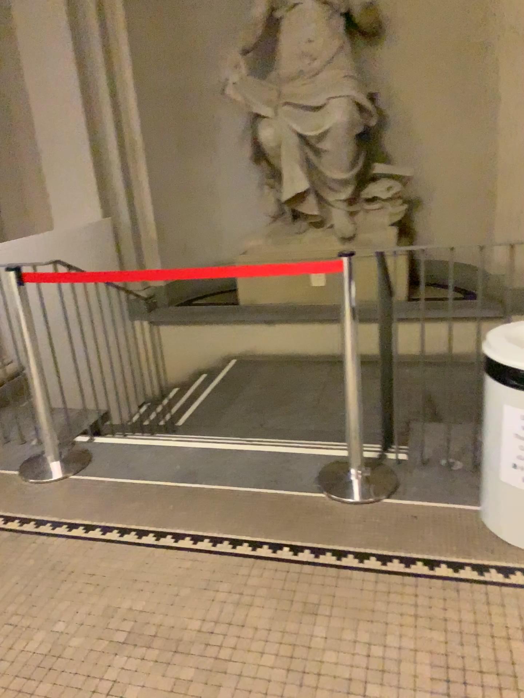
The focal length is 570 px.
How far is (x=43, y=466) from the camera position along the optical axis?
289cm

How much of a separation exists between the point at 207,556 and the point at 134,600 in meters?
0.31

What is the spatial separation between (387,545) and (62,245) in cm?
379

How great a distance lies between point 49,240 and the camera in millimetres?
4691

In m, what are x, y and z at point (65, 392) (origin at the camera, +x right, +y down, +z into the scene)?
(-1.64, 0.43, 4.84)

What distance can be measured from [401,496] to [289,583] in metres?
0.68

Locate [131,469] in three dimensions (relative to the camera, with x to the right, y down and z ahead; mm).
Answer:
(-645, 634, 2854)

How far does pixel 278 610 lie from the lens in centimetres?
186

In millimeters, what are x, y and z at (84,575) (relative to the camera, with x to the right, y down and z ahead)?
(-648, 862, 2115)

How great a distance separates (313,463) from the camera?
9.07 ft

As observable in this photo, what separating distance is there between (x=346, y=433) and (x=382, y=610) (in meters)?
0.81

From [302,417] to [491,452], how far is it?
2.34 m

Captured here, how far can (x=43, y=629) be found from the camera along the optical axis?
6.15 ft

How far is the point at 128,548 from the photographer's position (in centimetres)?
225

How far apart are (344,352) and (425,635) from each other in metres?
1.09

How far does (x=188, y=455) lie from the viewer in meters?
2.89

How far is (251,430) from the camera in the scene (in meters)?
4.12

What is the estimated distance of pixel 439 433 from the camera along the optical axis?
2.76m
